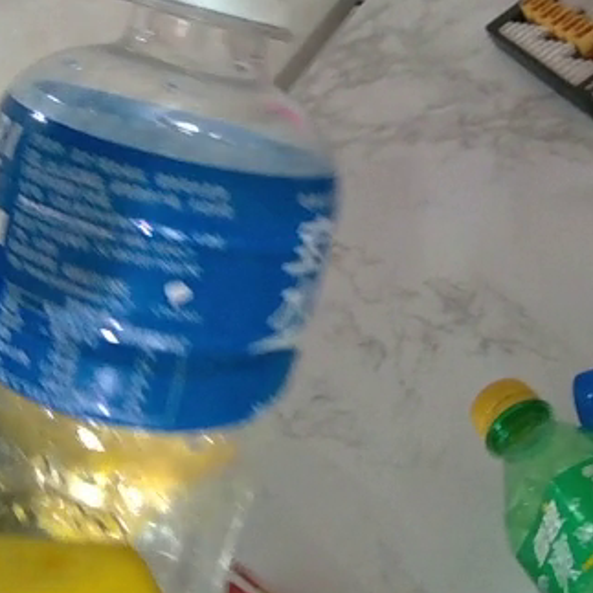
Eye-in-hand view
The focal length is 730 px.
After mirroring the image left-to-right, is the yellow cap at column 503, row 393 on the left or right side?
left
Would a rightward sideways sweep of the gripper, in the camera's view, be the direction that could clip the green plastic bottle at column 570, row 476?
yes
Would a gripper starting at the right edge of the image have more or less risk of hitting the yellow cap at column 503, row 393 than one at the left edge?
more
